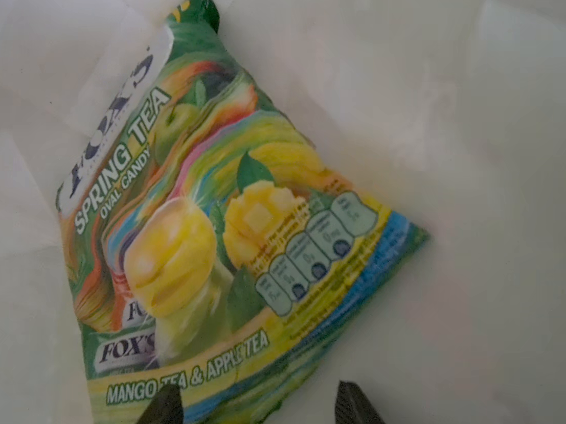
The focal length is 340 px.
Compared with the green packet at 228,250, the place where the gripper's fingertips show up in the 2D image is lower.
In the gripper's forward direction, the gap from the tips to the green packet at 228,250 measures 3.7 centimeters.
